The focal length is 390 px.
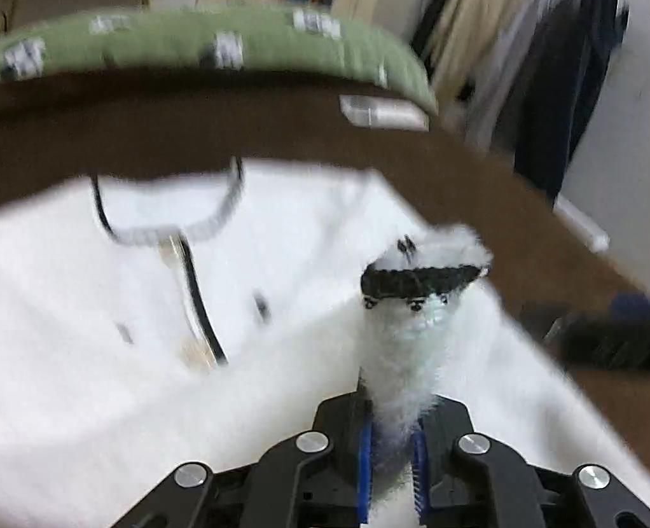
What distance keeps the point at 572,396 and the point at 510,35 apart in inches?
43.24

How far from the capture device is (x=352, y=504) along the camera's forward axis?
6.6cm

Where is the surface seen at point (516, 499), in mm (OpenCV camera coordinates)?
(34, 44, 56)

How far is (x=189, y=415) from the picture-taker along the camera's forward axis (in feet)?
0.688

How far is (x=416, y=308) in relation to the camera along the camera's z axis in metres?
0.084

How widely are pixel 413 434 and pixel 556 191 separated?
124.0cm

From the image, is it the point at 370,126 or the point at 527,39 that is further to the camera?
the point at 527,39

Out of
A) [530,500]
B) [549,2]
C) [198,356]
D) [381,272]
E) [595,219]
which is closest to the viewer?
[530,500]

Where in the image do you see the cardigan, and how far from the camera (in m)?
(66, 361), 0.213 m

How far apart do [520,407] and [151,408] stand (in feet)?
0.824

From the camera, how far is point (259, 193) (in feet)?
1.319

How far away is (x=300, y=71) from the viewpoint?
27.59 inches

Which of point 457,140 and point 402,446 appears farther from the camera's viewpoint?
point 457,140

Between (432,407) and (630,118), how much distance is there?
1.495m

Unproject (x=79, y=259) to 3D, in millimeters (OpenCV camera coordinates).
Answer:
(-208, -4, 283)

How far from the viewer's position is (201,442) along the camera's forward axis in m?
0.198

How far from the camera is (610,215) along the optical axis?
1.162m

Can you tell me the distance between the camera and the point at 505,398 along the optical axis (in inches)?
9.92
